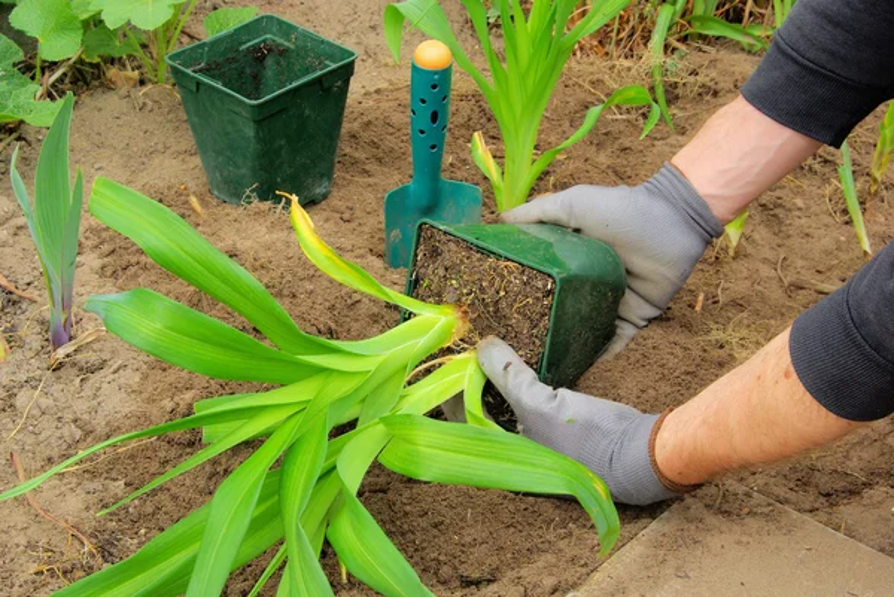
Operator: Does the pot with soil at (523, 294) fit in 30cm of space side to side?
a) Yes
b) No
Robot: a) Yes
Operator: What gripper opening do I need for the garden trowel at (426, 163)?
a) 26cm
b) 13cm
c) 6cm
Robot: c) 6cm
Operator: How much jaw opening does the green plastic pot at (572, 292) require?
a) 12cm
b) 8cm
Robot: a) 12cm
Operator: What would a ruler say the green plastic pot at (572, 292) is, lengthwise?
a) 18cm
b) 11cm
c) 30cm
Robot: a) 18cm
Operator: Which one's further back, the green strap-like leaf at (197, 264) or the gray gardening glove at (636, 237)?
a) the green strap-like leaf
b) the gray gardening glove
Robot: b) the gray gardening glove
Operator: what depth is the garden trowel at (426, 163) at
a) 137cm
b) 207cm
Robot: a) 137cm
